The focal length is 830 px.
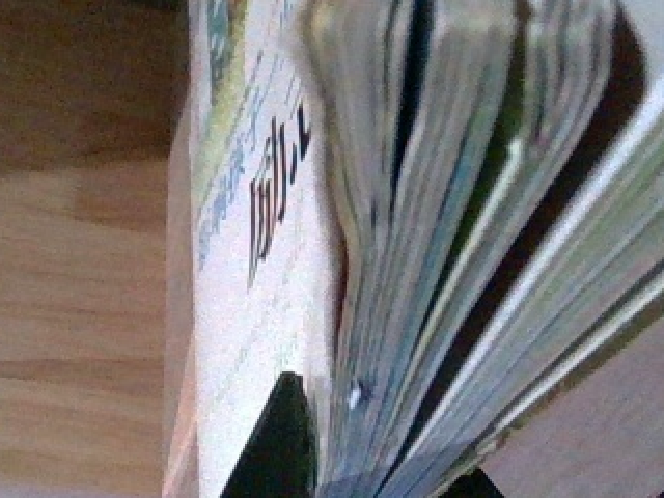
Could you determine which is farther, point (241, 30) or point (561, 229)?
point (241, 30)

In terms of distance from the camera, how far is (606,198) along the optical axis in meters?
0.064

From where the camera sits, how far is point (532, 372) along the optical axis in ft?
0.242

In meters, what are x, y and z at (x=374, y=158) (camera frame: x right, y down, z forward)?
(0.003, -0.007, 0.066)

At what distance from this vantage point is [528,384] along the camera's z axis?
0.245 ft

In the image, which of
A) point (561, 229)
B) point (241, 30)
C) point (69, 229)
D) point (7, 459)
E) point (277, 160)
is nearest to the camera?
point (561, 229)

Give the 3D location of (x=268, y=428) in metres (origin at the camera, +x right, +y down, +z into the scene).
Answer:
(-0.007, 0.019, 0.086)

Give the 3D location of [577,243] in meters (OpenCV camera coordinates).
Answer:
(0.019, 0.000, 0.066)

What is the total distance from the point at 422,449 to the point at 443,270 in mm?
19

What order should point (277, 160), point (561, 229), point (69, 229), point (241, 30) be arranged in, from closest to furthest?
point (561, 229)
point (277, 160)
point (241, 30)
point (69, 229)

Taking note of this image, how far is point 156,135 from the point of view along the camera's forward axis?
34.3 centimetres

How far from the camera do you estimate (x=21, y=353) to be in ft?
0.785

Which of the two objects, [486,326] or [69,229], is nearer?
[486,326]

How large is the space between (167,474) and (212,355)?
0.087 metres

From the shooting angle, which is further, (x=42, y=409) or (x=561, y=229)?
(x=42, y=409)

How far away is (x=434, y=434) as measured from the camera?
0.254 ft

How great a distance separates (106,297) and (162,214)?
50mm

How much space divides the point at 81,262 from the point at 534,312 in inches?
9.01

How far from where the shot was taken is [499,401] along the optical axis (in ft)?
0.247

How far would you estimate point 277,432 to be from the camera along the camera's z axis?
0.280ft

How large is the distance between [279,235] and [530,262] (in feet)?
0.202

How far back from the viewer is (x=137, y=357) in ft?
0.830
